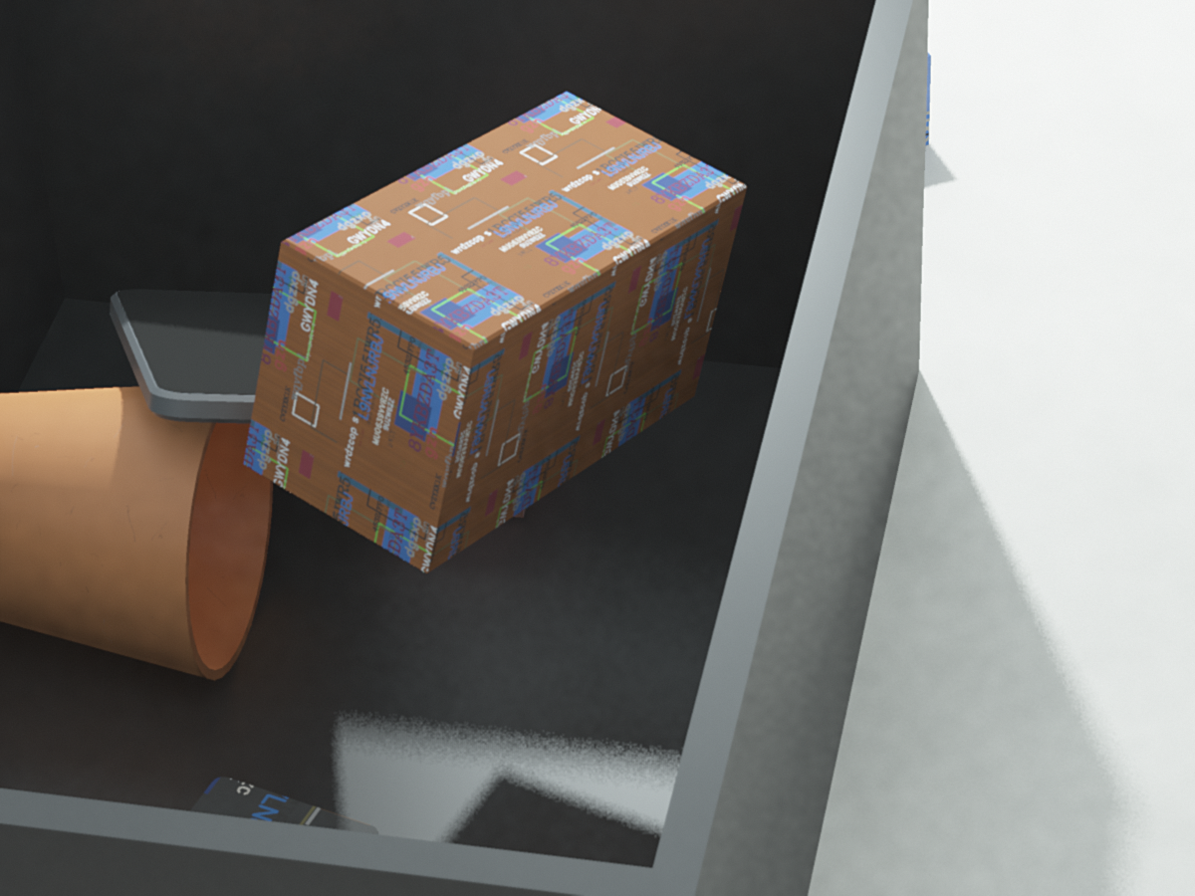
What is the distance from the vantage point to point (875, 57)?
103.5 cm

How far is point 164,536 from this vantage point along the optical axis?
1.03 metres

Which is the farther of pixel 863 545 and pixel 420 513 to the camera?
pixel 863 545

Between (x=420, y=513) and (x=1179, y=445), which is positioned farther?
(x=1179, y=445)

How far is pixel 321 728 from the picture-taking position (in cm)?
107.4

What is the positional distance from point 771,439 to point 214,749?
0.791ft

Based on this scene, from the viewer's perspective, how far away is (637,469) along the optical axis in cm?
115.8

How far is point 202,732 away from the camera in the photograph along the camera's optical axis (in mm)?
1075

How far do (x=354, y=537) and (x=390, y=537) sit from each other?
177 mm

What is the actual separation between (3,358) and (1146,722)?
387 mm

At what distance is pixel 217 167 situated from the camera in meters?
1.19

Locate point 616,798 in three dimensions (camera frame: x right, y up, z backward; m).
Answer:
(0.006, -0.101, -1.048)

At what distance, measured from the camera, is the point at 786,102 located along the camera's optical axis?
1126 mm

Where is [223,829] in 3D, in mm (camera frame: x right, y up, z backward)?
(-83, -85, -812)

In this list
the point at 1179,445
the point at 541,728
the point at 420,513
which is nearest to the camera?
the point at 420,513

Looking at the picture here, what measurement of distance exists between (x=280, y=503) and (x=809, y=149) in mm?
200

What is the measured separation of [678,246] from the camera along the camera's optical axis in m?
0.99

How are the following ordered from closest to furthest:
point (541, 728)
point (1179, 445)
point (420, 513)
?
point (420, 513) → point (541, 728) → point (1179, 445)

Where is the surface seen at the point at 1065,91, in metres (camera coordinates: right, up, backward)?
(0.168, 0.128, -1.314)

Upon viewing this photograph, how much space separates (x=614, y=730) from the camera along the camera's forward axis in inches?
42.09

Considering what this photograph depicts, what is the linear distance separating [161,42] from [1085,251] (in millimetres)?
321

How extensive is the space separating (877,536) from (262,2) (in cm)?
25.4
